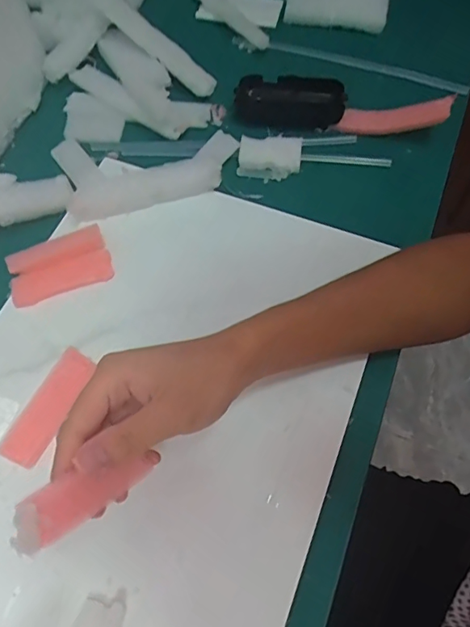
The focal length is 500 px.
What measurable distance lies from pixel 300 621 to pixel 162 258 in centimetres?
30.1

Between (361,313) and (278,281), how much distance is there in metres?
0.111

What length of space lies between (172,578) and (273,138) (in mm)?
389

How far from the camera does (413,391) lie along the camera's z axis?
3.821 ft

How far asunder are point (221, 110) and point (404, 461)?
2.939 feet

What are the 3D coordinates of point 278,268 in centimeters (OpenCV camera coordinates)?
(3.9, -4.1, 45.3)

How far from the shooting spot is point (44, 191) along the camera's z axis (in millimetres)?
462

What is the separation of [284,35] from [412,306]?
0.400 meters

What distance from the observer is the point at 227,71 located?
59.3 centimetres

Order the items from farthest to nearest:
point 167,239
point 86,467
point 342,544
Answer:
1. point 167,239
2. point 342,544
3. point 86,467

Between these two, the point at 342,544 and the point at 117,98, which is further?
the point at 117,98

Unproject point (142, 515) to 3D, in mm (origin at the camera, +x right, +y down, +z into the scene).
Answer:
(-65, 142, 349)

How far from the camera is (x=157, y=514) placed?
35.1 centimetres

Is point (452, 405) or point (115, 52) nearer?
point (115, 52)

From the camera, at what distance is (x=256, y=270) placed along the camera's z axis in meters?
0.453

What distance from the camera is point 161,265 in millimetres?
448

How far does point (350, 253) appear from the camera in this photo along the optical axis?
447 millimetres

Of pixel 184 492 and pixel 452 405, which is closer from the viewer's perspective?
pixel 184 492

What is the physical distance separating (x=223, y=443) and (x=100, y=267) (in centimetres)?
18.5

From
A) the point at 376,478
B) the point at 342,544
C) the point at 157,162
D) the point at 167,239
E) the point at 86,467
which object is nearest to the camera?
the point at 86,467

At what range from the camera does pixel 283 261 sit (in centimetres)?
45.3

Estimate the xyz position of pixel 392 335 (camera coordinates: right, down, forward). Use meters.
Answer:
(0.118, 0.017, 0.372)

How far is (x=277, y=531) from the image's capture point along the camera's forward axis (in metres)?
0.352
